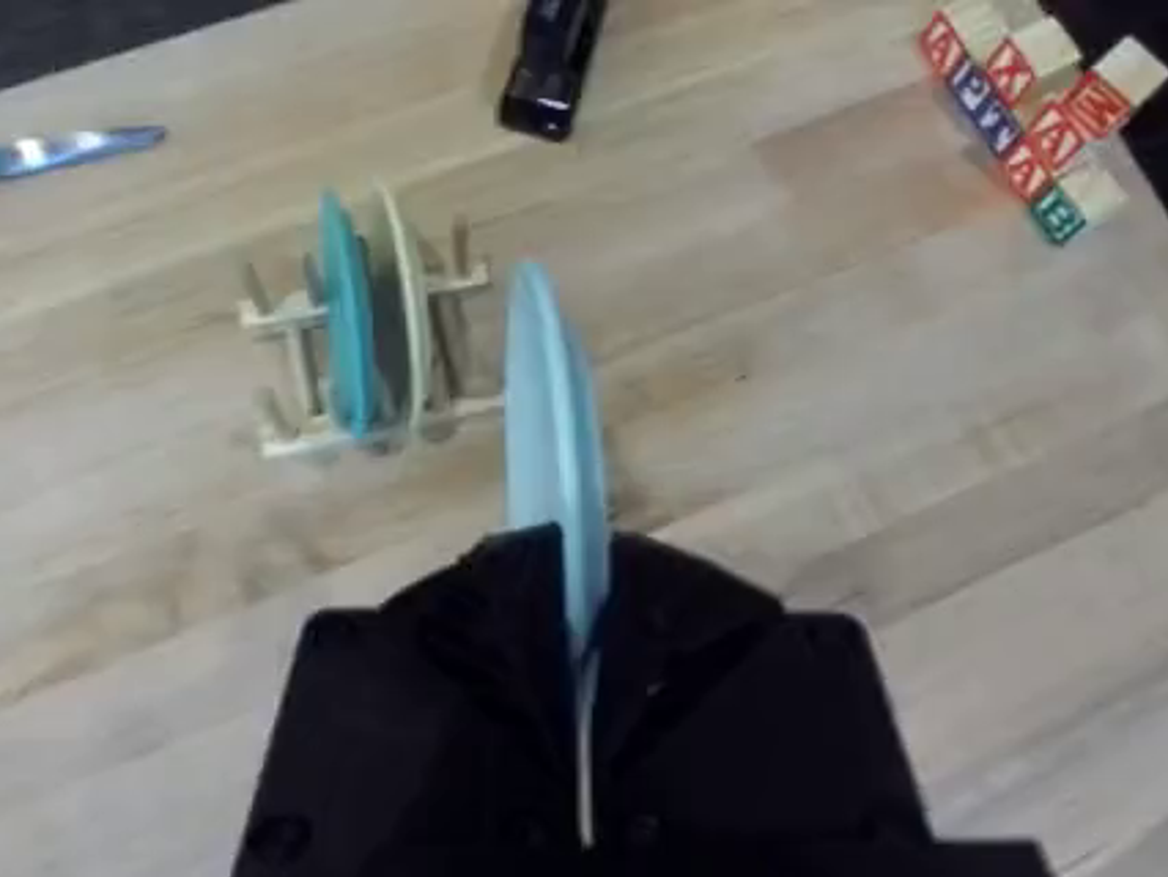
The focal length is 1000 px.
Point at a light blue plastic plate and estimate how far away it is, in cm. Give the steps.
Location: (344, 258)
Endpoints: (338, 200), (357, 438)
Size in pixels = √((357 − 338)² + (438 − 200)²) = 239 px
True size ≈ 10.1 cm
Distance from the camera = focal length × true size / size in pixels = 1000 × 10.1 / 239 = 42.3 cm
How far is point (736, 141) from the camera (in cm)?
57.2
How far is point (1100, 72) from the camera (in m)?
0.50
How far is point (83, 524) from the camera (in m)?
0.48
